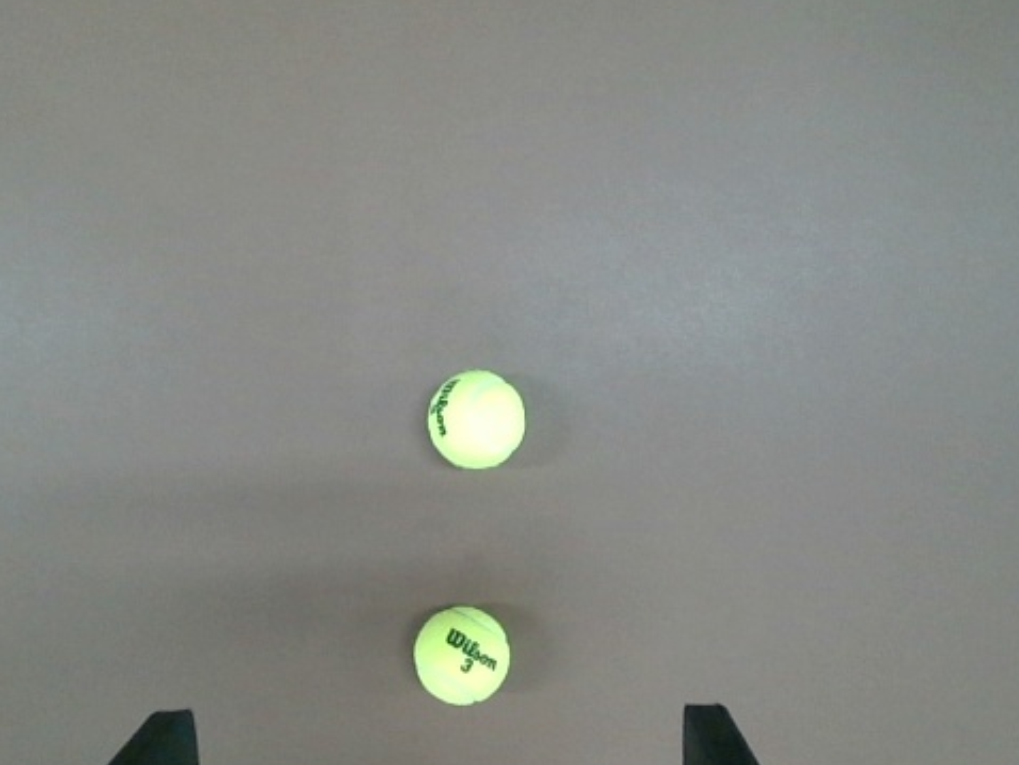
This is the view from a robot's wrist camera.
From the image, the width of the fuzzy yellow-green tennis ball located at 459,646 is estimated at 0.066 m.
